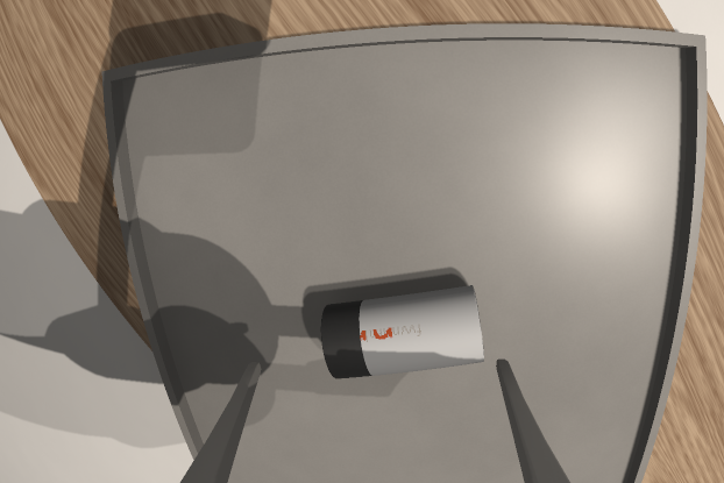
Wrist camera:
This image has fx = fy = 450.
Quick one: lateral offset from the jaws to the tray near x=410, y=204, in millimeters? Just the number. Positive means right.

12

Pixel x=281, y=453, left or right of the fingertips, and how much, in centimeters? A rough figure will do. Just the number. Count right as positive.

-5

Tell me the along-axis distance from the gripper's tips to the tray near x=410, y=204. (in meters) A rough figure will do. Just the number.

0.03

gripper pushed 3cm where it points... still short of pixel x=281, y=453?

no

